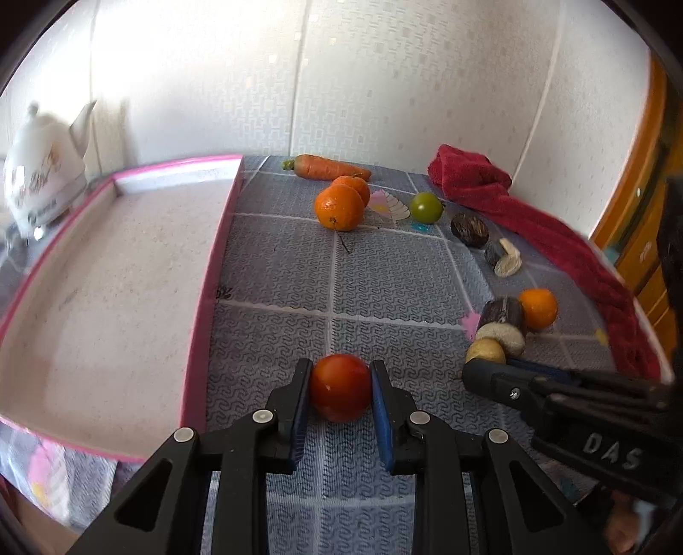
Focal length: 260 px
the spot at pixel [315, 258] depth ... 0.19 m
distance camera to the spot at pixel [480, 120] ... 0.30 m
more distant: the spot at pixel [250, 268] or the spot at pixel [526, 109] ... The spot at pixel [526, 109]
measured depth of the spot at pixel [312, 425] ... 0.11 m
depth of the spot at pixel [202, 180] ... 0.26 m
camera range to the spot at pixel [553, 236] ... 0.25 m
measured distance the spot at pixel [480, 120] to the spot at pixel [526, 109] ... 0.10 m
